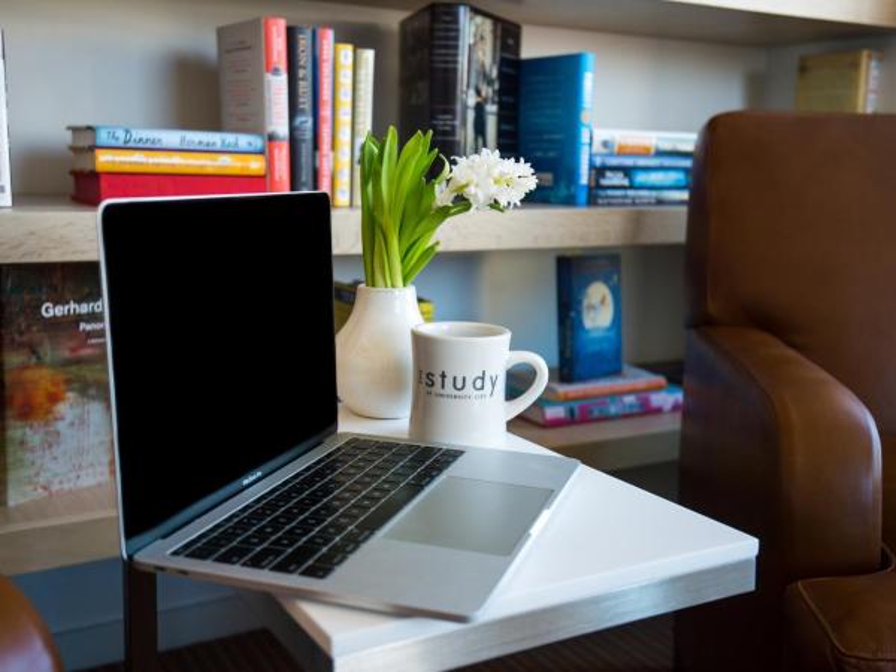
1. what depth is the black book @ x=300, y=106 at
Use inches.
Roughly 66.5 inches
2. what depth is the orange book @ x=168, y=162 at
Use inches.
Roughly 63.3 inches
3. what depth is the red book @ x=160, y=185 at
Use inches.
Roughly 63.3 inches
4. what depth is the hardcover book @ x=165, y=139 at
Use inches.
Roughly 63.1 inches
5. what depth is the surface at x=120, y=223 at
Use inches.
Roughly 41.9 inches
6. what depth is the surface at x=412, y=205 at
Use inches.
Roughly 55.1 inches
